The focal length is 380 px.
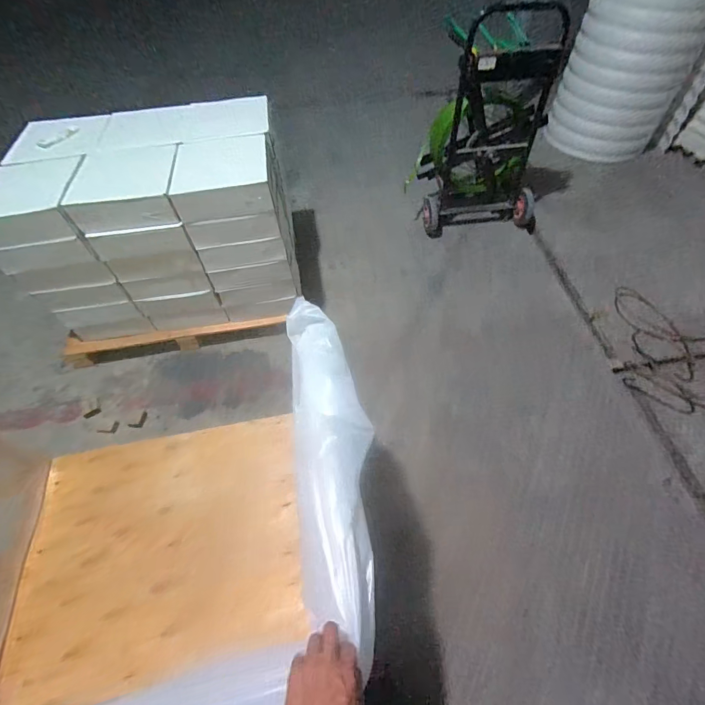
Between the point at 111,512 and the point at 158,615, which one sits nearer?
the point at 158,615

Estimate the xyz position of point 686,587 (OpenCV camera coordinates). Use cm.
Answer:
(111.8, 78.2, 126.8)

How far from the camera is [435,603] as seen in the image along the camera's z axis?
1.262 metres

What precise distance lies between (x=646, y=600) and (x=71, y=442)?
7.108 feet

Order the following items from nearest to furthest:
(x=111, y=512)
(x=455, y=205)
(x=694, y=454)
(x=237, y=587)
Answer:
(x=237, y=587) → (x=111, y=512) → (x=694, y=454) → (x=455, y=205)

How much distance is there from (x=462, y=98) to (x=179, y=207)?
1.453 meters

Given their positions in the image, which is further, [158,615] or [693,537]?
[693,537]

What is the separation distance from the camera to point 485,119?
188.8cm

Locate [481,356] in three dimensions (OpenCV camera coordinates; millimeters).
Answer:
(624, 13, 1812)

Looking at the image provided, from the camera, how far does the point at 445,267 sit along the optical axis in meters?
2.038

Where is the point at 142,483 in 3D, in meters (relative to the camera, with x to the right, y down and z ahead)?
(-0.743, 0.463, 1.379)

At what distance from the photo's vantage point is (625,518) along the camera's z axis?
1.381m

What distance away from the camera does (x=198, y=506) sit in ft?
4.381

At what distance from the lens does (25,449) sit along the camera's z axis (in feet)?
4.711

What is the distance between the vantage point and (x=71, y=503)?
1.346 metres

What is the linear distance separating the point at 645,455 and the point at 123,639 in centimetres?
194.9

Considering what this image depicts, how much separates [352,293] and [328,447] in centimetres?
134.3

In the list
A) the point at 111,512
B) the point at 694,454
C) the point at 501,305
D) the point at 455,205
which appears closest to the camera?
the point at 111,512

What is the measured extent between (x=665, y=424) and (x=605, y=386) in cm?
25.5

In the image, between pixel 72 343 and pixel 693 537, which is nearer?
pixel 693 537

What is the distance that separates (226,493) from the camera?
52.78 inches

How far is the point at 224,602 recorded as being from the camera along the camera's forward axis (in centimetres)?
119.4

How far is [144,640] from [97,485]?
52.5cm
